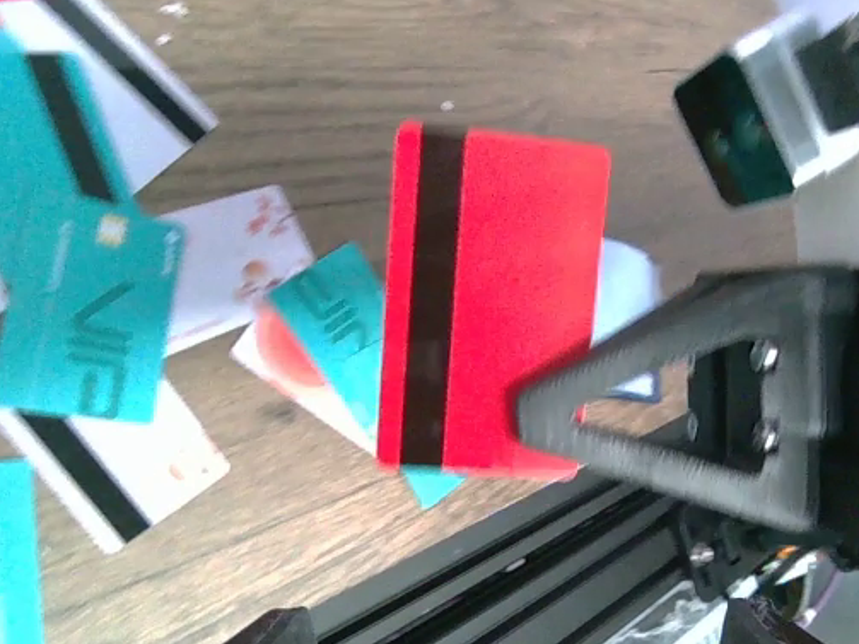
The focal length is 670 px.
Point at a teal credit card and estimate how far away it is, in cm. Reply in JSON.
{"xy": [82, 344], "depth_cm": 25.4}
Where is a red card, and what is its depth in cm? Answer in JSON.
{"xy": [496, 236], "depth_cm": 16.7}
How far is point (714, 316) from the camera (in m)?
0.161
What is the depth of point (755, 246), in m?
0.563
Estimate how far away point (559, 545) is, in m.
0.397
